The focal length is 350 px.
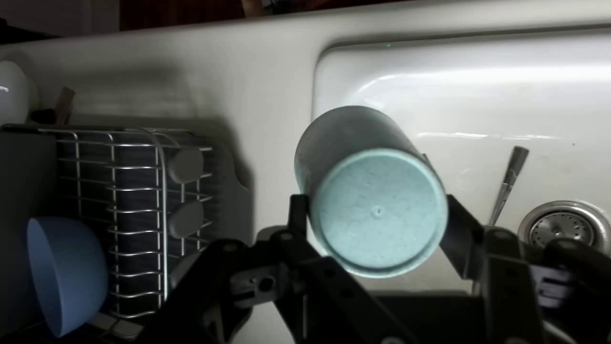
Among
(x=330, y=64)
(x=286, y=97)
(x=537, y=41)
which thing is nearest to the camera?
(x=537, y=41)

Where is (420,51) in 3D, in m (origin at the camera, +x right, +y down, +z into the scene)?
(0.121, -0.131, 0.374)

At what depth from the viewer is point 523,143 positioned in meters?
0.52

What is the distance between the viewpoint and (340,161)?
0.14 m

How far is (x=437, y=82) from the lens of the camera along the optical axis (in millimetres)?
382

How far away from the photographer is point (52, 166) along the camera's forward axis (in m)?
0.58

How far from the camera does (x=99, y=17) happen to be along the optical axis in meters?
1.96

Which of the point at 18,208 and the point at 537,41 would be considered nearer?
the point at 537,41

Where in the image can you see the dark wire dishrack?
(135, 211)

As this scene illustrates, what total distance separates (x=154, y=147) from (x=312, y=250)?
44.9cm

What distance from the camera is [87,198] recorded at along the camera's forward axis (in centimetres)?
57.4

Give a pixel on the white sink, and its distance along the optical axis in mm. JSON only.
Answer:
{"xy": [363, 67], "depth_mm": 398}

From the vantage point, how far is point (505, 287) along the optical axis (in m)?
0.09

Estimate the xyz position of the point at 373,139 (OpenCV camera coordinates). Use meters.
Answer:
(0.028, -0.015, 0.150)

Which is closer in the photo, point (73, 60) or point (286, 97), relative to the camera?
point (286, 97)

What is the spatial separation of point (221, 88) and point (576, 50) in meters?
0.41

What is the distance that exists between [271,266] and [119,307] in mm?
521

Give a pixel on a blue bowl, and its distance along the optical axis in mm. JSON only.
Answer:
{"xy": [71, 276], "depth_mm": 450}

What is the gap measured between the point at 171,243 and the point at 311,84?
0.28 meters

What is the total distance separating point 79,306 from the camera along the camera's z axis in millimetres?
463
